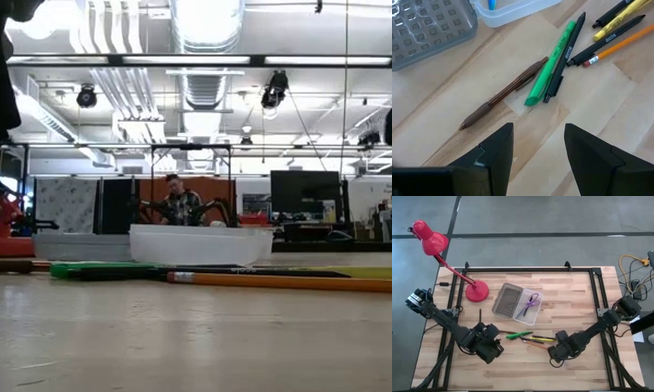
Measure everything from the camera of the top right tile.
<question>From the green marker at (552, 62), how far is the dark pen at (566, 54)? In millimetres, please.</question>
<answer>That's roughly 23mm.</answer>
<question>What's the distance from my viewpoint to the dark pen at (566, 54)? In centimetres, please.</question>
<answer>23.7cm or so.</answer>
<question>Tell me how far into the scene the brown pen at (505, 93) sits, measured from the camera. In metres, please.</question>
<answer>Roughly 0.226m.</answer>
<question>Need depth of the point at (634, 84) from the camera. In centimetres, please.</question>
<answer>24.3cm, roughly.</answer>
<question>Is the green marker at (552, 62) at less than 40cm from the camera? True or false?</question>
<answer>True</answer>
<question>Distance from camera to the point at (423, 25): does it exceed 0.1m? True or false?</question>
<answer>True</answer>
